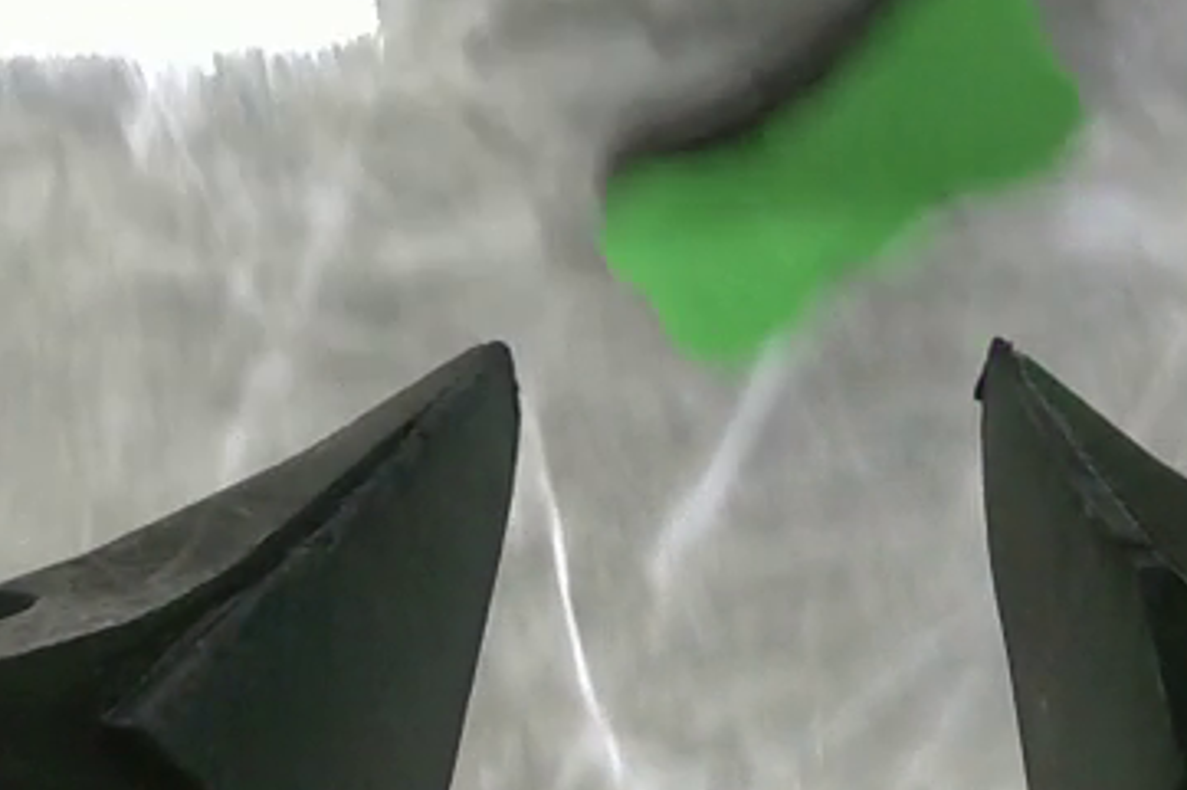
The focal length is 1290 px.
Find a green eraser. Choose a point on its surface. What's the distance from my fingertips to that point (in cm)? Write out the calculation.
Where the fingertips would meet: at (743, 383), depth ≈ 14.9 cm
Green eraser: at (949, 99), depth ≈ 19.1 cm
Ahead = object depth - fingertip depth = 19.1 - 14.9 = 4.2 cm
Right of the fingertips ≈ 2.9 cm
Down from the fingertips ≈ -3.7 cm
Total distance = √(ahead² + right² + down²) = √(4.2² + 2.9² + (-3.7)²) = 6.3 cm
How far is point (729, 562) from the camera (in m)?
0.25
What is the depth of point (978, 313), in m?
0.23
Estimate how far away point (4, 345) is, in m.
0.20
